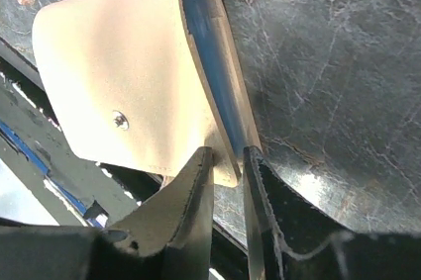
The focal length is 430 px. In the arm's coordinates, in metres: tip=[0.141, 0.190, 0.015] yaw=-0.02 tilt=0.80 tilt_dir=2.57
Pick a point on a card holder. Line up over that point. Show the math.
Card holder: pixel (122, 94)
Going straight down, the gripper lands at: (229, 154)
Offset right in the picture ≈ -0.046 m
Offset up in the picture ≈ 0.012 m
Picture right, in the arm's axes = (cos(yaw), sin(yaw)) = (cos(-0.02), sin(-0.02)) = (1.000, -0.020)
Picture up, in the arm's axes = (-sin(yaw), cos(yaw)) = (0.020, 1.000)
Move = offset right × picture right + offset up × picture up = -0.046 × (1.000, -0.020) + 0.012 × (0.020, 1.000) = (-0.046, 0.013) m
New position = tip + move = (0.141, 0.190) + (-0.046, 0.013) = (0.095, 0.203) m
Distance to move = √((-0.046)² + 0.013²) = 0.048 m
Lined up before the move (within 0.02 m)? 0.048 ≥ 0.02, so no
